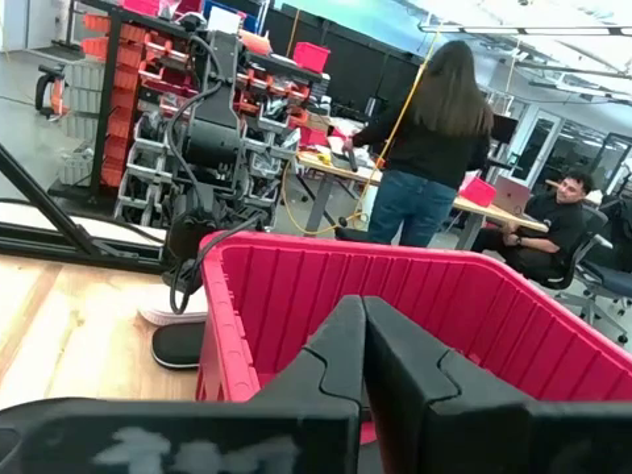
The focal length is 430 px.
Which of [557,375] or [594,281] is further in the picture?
[594,281]

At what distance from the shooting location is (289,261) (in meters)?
0.524

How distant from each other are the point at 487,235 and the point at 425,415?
311.0 centimetres

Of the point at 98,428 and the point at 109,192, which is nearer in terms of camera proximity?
the point at 98,428

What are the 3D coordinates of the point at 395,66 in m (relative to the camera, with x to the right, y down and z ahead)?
(0.892, -1.907, 4.729)

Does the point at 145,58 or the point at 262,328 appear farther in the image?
the point at 145,58

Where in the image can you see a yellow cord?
[404, 108]

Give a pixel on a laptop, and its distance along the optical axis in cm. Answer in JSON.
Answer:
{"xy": [508, 198], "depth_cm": 283.5}

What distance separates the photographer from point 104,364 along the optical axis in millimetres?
520

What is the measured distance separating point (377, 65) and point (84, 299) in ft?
15.214

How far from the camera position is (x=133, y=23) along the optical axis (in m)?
2.155

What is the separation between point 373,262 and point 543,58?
5.742 m

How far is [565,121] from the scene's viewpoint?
16.938 ft

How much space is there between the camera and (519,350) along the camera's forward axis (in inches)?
21.85

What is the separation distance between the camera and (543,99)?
5190 millimetres

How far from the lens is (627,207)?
9.793 feet

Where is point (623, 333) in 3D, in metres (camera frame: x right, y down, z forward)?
(2.373, 0.747, 3.207)

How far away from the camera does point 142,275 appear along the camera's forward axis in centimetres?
71.5

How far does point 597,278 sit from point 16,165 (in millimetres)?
3273
